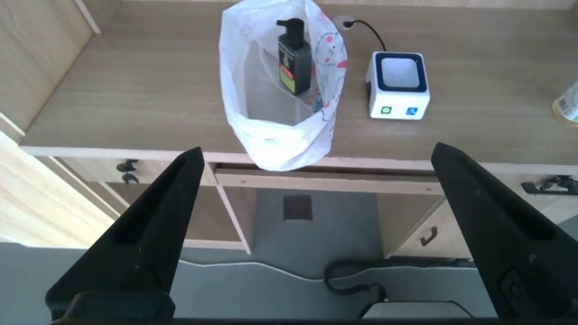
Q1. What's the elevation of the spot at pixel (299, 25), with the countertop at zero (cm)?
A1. 13 cm

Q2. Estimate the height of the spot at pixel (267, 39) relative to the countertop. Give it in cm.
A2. 4 cm

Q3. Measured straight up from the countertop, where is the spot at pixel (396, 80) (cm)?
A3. 6 cm

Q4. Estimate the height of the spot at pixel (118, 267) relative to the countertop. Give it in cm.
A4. 34 cm

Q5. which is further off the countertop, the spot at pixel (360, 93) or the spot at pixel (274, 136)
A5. the spot at pixel (274, 136)

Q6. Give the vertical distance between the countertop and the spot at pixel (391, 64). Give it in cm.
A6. 6 cm

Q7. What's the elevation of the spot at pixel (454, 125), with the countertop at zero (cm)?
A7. 0 cm

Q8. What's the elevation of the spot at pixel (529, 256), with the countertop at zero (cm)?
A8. 34 cm

